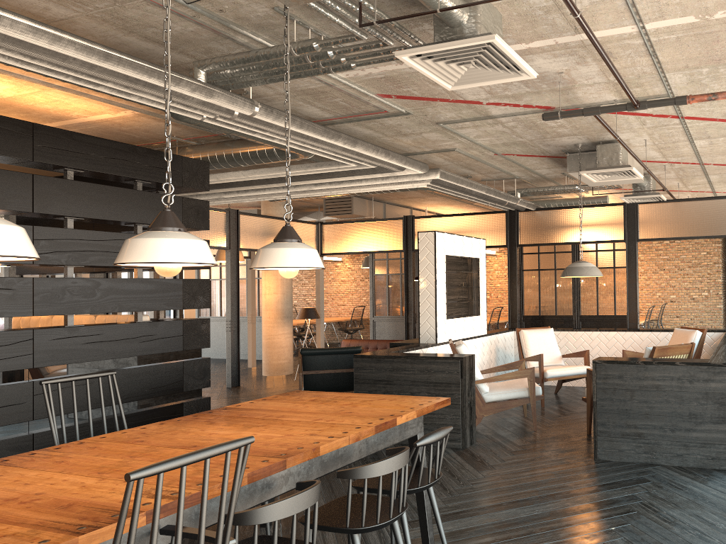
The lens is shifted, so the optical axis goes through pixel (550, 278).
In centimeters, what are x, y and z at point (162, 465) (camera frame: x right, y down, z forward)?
(-93, 45, 141)

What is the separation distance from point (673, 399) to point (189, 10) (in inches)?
165

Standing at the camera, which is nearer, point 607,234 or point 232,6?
point 232,6

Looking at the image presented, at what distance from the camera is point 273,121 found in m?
4.36

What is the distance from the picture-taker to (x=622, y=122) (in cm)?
597

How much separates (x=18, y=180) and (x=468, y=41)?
12.2 feet

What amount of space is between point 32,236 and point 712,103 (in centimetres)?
559

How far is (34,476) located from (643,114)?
16.7 ft

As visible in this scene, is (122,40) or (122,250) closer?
(122,250)

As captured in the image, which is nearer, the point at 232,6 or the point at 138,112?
the point at 232,6

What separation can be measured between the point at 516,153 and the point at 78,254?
4421 millimetres

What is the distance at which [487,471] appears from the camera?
4631 millimetres

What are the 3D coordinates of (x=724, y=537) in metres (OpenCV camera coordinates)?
(0.99, 1.47, 3.34)

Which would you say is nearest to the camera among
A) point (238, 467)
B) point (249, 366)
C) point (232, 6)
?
point (238, 467)

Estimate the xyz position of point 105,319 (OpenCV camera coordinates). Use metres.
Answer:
(-4.21, 0.40, 5.59)

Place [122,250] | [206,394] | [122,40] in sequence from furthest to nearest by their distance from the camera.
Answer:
[206,394], [122,40], [122,250]

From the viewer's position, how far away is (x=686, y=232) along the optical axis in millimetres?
8790

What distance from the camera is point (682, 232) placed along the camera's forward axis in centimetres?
881

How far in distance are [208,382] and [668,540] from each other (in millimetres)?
4724

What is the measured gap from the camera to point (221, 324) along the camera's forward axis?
1312 centimetres

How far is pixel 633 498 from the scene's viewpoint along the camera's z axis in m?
3.98

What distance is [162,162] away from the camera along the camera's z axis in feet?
17.6

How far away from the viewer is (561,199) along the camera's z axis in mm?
10181
